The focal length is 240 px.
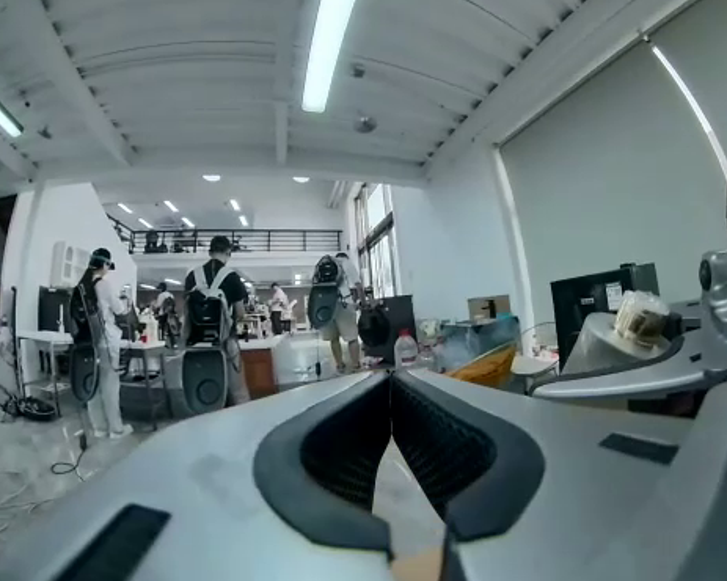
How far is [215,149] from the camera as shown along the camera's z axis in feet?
6.821

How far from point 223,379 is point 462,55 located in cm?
286.6

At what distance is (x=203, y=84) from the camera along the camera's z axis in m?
1.277

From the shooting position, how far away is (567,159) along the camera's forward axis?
1.305m

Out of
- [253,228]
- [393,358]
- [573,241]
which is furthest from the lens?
[253,228]

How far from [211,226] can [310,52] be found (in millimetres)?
5390

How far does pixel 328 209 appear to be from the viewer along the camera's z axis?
587.6 centimetres

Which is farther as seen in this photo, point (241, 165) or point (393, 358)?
point (393, 358)

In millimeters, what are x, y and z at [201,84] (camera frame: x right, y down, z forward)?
(-1355, -1582, 1276)

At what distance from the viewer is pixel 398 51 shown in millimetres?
1189

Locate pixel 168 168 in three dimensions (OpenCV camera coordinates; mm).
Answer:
(-2106, -1202, 1939)

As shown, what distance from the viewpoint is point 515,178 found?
1829 mm

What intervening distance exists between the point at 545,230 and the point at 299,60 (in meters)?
2.399

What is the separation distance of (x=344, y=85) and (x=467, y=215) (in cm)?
177.9

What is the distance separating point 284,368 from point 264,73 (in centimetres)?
313.2

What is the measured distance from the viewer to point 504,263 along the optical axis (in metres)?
1.927

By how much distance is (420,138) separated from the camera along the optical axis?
7.526 feet

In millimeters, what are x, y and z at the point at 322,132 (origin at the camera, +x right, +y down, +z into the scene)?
(-454, -1620, 2117)

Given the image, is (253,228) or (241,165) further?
(253,228)

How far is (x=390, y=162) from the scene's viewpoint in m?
2.735

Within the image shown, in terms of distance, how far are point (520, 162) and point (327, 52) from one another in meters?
1.895

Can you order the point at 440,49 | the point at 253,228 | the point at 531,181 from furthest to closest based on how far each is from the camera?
the point at 253,228
the point at 531,181
the point at 440,49

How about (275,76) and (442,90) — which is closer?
(275,76)
